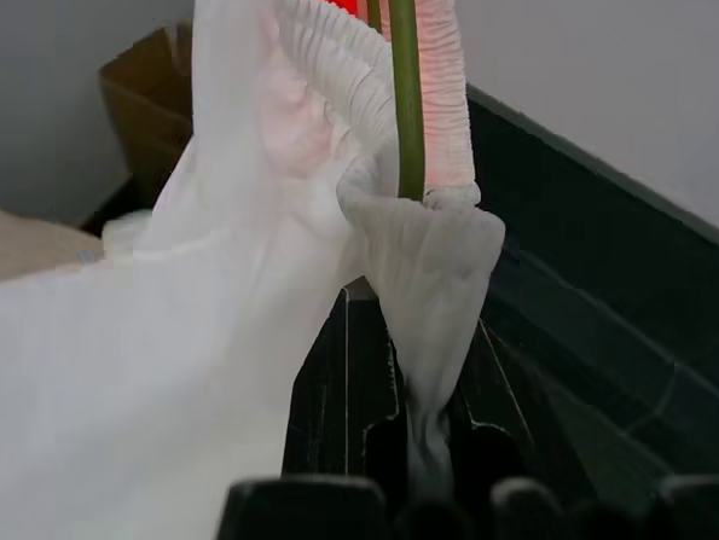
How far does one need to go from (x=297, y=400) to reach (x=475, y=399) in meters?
0.023

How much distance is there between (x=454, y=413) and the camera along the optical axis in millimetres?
62

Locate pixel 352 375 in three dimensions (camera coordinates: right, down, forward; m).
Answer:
(-0.001, 0.014, 0.062)

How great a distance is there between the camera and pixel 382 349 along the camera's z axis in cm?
6.6

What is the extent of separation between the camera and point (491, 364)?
0.214ft

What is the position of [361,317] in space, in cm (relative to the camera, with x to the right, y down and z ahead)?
(0.0, 0.7, 6.9)

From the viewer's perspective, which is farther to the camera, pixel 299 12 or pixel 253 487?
pixel 299 12

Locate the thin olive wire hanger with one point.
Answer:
[404,102]

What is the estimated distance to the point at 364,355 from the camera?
0.065 metres

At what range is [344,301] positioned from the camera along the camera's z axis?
72mm

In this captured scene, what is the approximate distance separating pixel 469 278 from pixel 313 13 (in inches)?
3.25

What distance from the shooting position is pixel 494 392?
6.2 centimetres

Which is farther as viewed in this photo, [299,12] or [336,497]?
[299,12]

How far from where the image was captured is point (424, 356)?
6.5 centimetres

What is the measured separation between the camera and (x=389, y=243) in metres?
0.071

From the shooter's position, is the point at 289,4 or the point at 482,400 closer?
the point at 482,400
